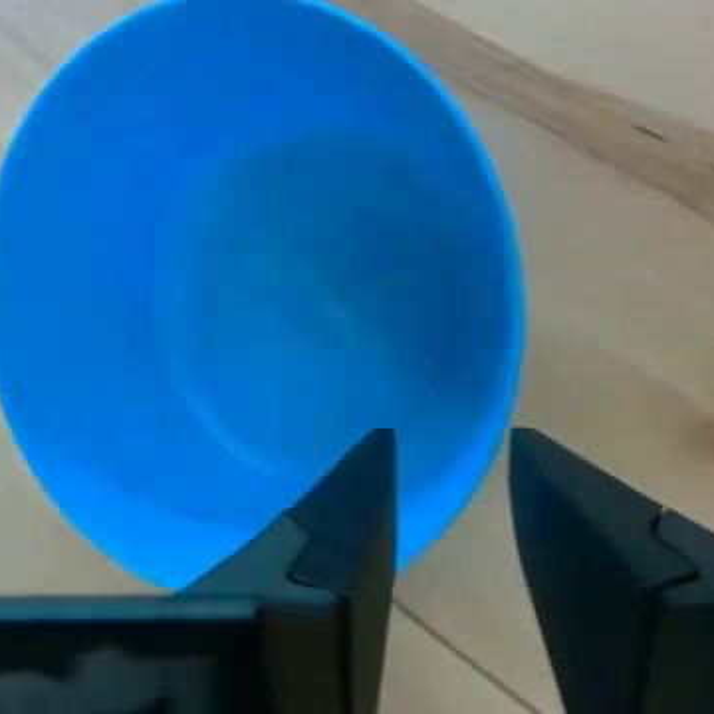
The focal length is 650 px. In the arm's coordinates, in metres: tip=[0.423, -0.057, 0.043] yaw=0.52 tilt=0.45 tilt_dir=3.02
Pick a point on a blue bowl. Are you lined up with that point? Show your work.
Blue bowl: pixel (252, 284)
Where the gripper would land: (525, 410)
Offset right in the picture ≈ -0.070 m
Offset up in the picture ≈ 0.030 m
Picture right, in the arm's axes = (cos(yaw), sin(yaw)) = (cos(0.52), sin(0.52)) = (0.868, 0.497)
Picture up, in the arm's axes = (-sin(yaw), cos(yaw)) = (-0.497, 0.868)
Move = offset right × picture right + offset up × picture up = -0.070 × (0.868, 0.497) + 0.030 × (-0.497, 0.868) = (-0.076, -0.009) m
Target = tip + move = (0.423, -0.057) + (-0.076, -0.009) = (0.347, -0.066) m
Length of the move = √((-0.076)² + (-0.009)²) = 0.077 m
Lined up (within 0.02 m)? 0.077 ≥ 0.02, so no
